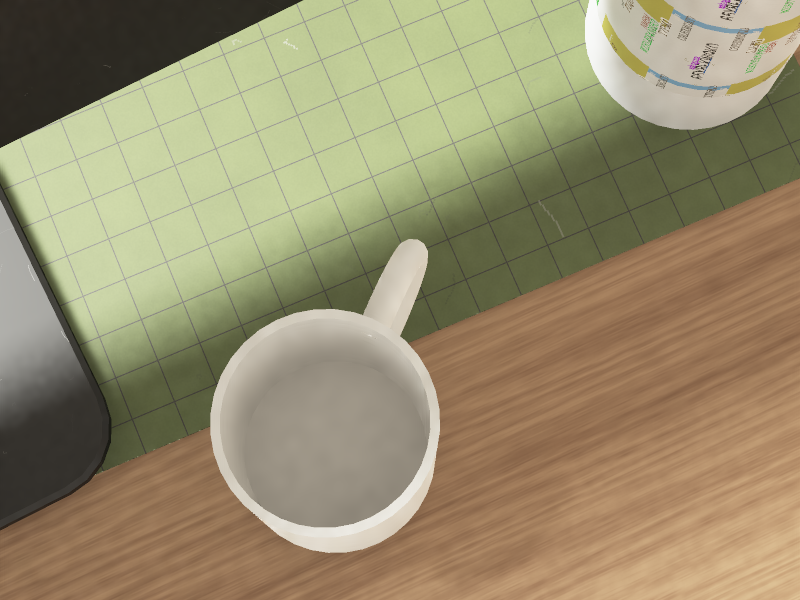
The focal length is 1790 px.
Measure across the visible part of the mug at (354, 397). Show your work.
Physical size ≈ 7.0 cm
Endpoints: (211, 408), (435, 391)
Apparent size = √((435 - 211)² + (408 - 391)²) = 225 px
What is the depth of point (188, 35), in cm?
51.9
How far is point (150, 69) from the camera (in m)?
0.53
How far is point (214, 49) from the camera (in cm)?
67.3
